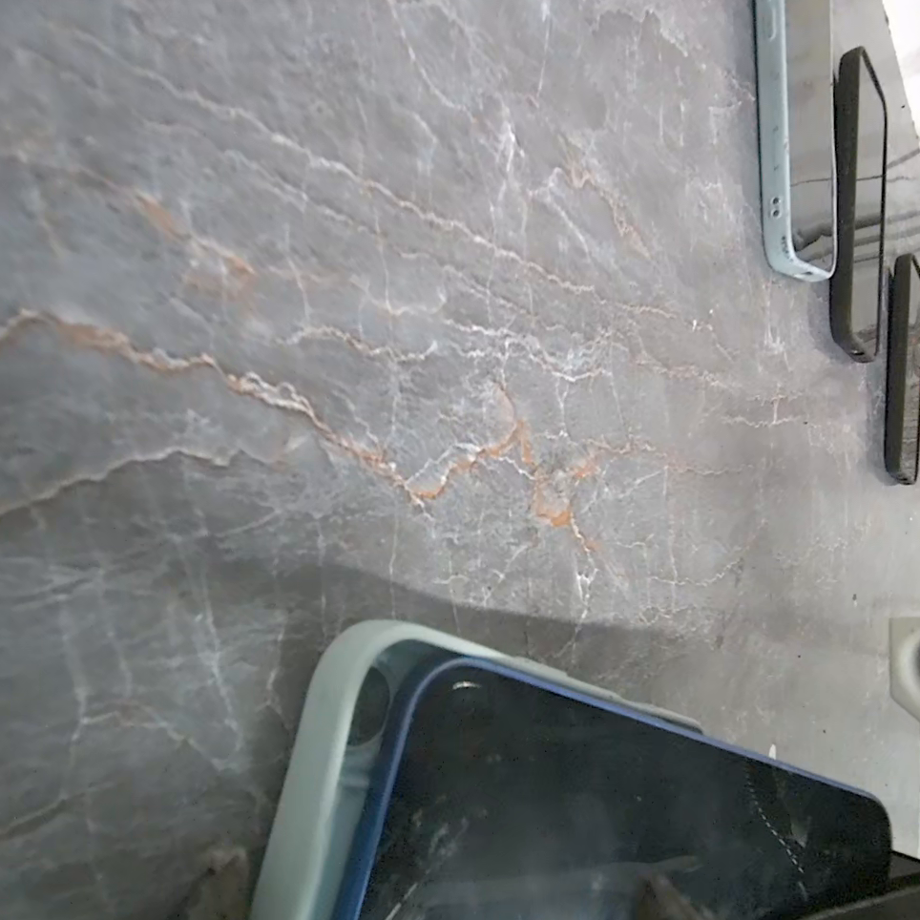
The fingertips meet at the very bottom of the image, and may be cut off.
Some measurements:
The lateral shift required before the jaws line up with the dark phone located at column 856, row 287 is 23.9 cm to the right.
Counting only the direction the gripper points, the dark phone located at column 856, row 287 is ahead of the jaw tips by 30.5 cm.
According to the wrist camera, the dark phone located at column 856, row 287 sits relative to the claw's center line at 4.3 cm up.
